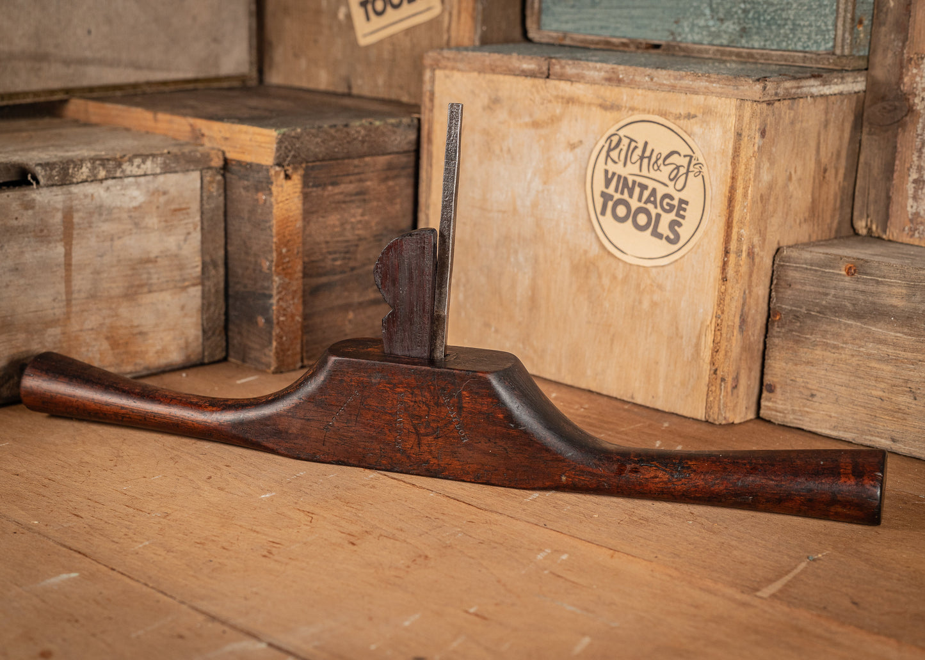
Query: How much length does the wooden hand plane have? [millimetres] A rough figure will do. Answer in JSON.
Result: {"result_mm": 384}
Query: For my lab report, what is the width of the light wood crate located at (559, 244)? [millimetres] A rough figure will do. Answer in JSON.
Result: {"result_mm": 182}
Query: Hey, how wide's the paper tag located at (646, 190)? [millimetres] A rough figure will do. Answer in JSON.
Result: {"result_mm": 78}
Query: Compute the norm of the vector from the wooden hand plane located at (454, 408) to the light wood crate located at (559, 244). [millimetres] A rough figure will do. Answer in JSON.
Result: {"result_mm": 181}
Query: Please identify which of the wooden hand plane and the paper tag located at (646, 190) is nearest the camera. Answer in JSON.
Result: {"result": "wooden hand plane"}
